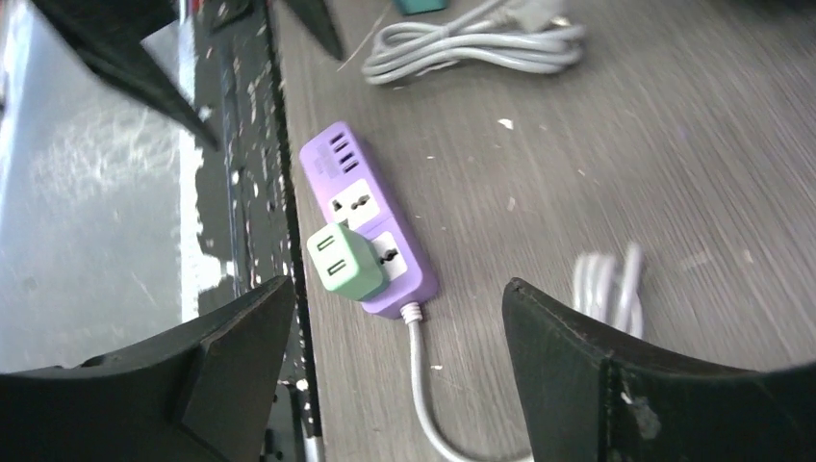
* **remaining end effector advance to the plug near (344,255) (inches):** 2.6
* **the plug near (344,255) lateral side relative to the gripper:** left
